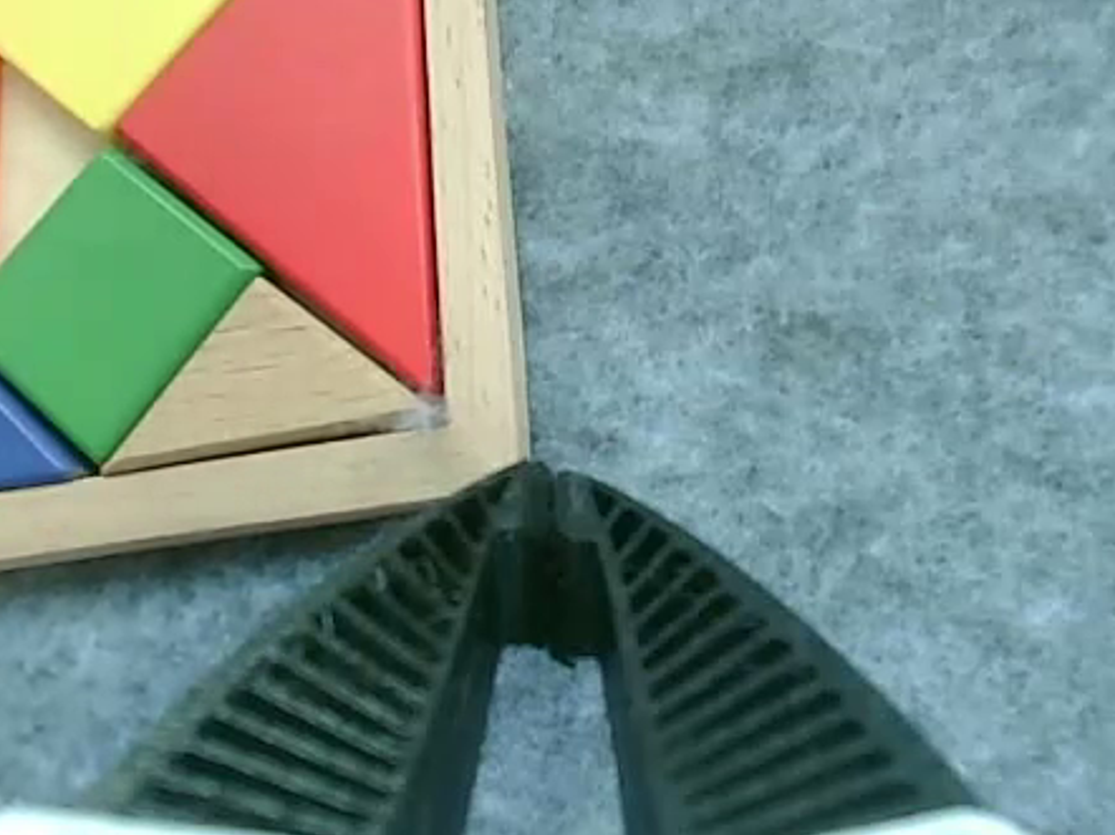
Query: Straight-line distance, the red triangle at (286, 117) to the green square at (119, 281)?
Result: 1.3 in
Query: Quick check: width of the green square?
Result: 1.3 in
